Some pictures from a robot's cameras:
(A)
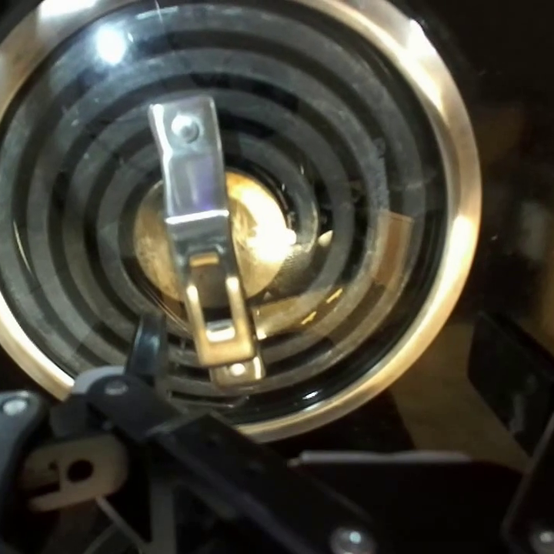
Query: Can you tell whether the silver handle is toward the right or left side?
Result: left
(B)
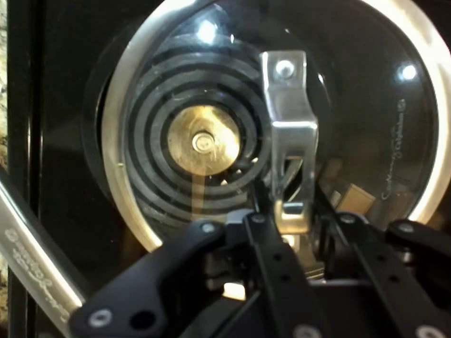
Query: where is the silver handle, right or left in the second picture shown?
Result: right
